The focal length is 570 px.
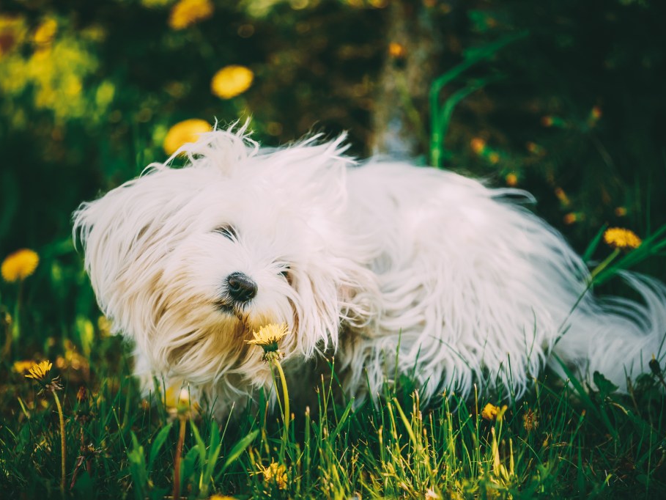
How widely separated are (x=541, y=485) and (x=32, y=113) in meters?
3.29

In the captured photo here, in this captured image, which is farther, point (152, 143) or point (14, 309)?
point (152, 143)

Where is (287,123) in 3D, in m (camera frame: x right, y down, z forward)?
(-0.23, -0.64, 2.89)

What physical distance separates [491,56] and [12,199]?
2330 millimetres

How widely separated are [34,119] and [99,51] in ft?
1.83

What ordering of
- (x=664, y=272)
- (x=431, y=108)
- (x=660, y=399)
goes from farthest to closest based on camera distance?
1. (x=431, y=108)
2. (x=664, y=272)
3. (x=660, y=399)

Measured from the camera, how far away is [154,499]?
49.5 inches

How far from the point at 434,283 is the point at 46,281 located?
174 cm

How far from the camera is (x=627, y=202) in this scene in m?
2.16

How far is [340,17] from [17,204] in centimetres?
182

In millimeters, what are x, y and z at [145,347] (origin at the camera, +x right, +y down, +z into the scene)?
(-530, 277, 1628)

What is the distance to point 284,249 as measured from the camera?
1506mm

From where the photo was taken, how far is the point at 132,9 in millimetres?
2767

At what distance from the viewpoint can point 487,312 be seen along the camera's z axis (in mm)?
1704

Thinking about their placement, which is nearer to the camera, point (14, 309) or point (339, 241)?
point (339, 241)

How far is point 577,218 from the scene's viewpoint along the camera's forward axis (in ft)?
7.24

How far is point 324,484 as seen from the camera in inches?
51.7

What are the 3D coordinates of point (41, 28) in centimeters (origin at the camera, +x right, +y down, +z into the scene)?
(-138, -105, 273)

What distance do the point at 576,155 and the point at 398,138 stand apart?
80 centimetres

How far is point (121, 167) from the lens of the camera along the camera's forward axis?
2723mm

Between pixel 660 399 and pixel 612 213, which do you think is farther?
pixel 612 213

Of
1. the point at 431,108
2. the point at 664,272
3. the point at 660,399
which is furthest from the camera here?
the point at 431,108

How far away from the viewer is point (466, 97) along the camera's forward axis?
2.68m
